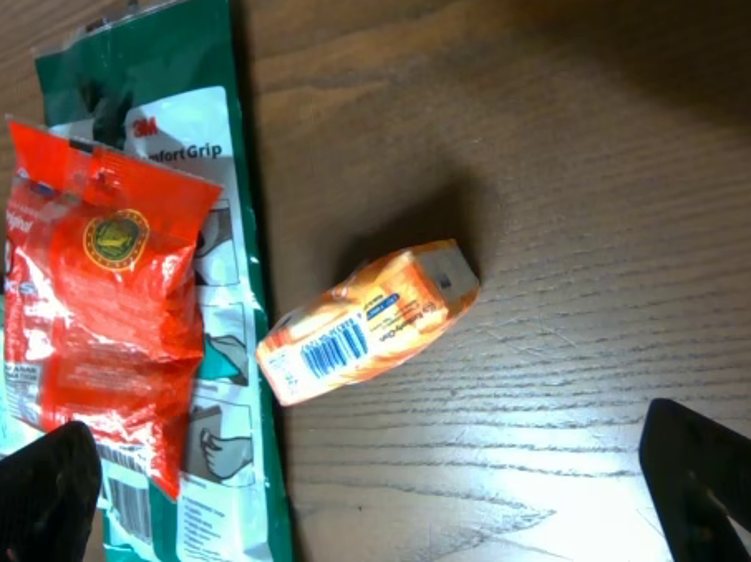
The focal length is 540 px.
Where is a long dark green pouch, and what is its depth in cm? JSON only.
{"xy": [138, 80], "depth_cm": 25.4}
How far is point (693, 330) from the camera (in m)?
0.182
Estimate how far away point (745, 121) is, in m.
0.168
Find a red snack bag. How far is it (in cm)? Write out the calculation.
Position in the image: (108, 211)
Opposite edges: (5, 301), (201, 321)
Apparent size = sqrt((201 - 5)^2 + (321 - 301)^2) = 197 px
Physical size ≈ 8.7 cm
Distance from the camera = focal length * physical size / apparent size = 540 * 8.7 / 197 = 23.8 cm
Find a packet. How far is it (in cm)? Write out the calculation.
Position in the image: (345, 339)
Opposite edges: (344, 282), (393, 367)
Apparent size = sqrt((393 - 344)^2 + (367 - 282)^2) = 98 px
Physical size ≈ 3.2 cm
Distance from the camera = focal length * physical size / apparent size = 540 * 3.2 / 98 = 17.6 cm
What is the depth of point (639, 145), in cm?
18.1
